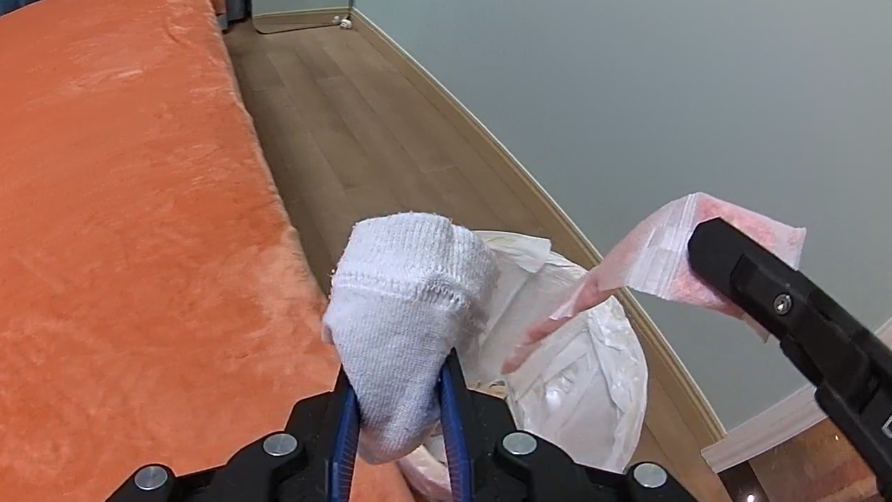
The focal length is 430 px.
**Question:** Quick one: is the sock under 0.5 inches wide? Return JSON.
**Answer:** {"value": false}

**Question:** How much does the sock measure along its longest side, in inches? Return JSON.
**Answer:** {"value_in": 2.2}

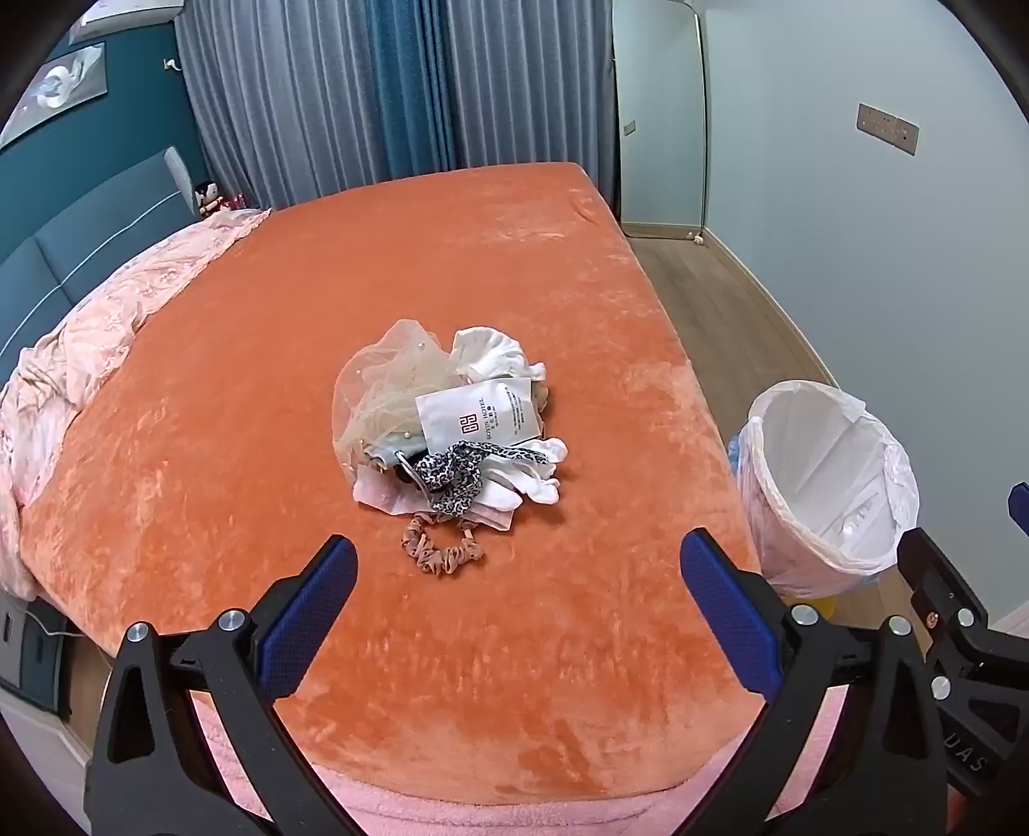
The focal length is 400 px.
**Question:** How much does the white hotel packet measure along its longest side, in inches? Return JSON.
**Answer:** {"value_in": 4.2}

